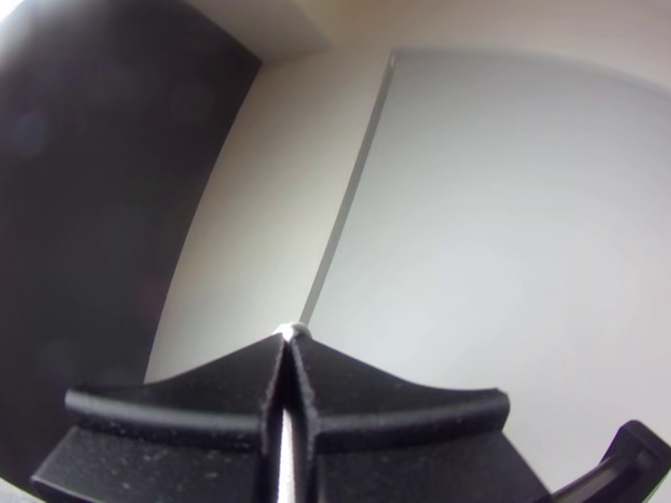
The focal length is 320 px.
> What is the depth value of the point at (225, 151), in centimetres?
about 103.6 centimetres
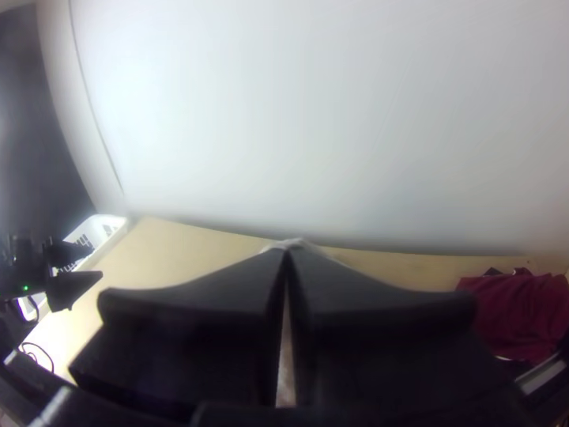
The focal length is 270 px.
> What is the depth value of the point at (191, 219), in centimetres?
about 99.8 centimetres
